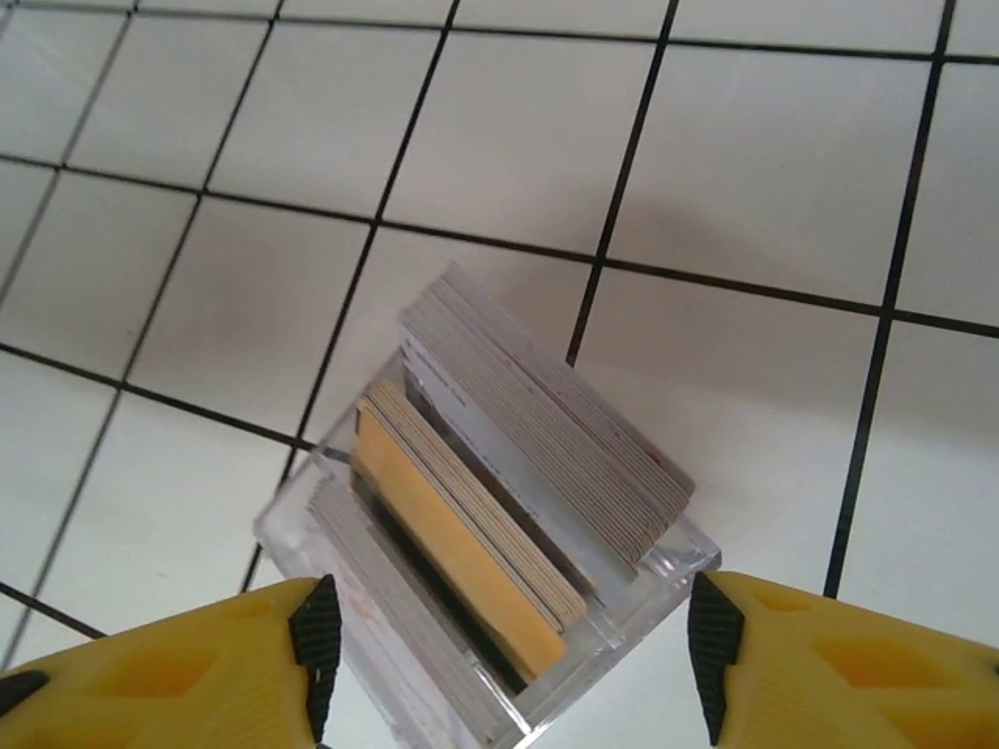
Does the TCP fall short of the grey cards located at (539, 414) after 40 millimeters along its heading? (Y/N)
Y.
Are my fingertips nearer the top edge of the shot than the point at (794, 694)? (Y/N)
Y.
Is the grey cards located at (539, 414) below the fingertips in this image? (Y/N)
N.
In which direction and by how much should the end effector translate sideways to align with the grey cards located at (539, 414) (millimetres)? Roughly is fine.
Right: 7 millimeters.
